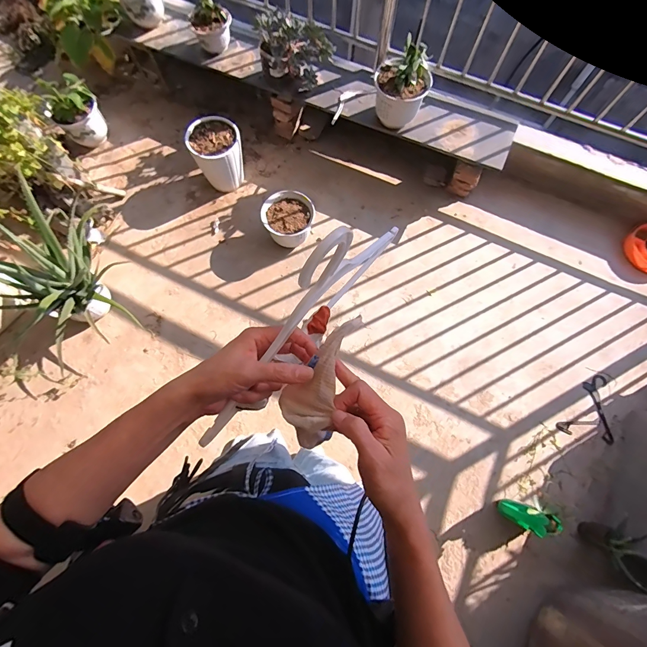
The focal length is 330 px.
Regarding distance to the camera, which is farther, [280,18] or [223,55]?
[223,55]

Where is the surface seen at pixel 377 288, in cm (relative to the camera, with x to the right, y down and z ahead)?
(25.4, -16.5, 155.4)

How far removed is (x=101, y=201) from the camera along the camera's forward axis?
1683 millimetres

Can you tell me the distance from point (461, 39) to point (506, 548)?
2070 millimetres

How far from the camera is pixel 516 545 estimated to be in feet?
4.034

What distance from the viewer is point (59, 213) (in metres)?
1.587

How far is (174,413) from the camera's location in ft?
1.072

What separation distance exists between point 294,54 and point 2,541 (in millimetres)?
1794

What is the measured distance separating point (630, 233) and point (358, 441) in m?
2.130

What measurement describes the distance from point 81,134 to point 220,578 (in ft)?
7.387

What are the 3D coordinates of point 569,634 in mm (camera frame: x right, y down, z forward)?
(706, 891, 952)

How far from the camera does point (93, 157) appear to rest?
6.067ft

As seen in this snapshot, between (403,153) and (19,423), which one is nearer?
(19,423)

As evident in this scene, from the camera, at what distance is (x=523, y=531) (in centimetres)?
123.5

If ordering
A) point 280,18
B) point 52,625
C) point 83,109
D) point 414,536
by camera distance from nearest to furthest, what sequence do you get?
point 52,625 → point 414,536 → point 280,18 → point 83,109

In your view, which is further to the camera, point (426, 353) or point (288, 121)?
point (288, 121)

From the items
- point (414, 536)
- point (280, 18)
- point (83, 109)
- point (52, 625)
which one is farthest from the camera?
point (83, 109)

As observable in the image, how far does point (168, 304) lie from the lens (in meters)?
1.579

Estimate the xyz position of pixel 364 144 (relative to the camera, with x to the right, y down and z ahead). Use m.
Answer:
(0.220, -0.972, 1.799)

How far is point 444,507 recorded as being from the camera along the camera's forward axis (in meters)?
1.283

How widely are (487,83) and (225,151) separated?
47.96 inches

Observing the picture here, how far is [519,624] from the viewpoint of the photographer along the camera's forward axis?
1.204 m

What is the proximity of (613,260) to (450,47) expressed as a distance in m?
1.309
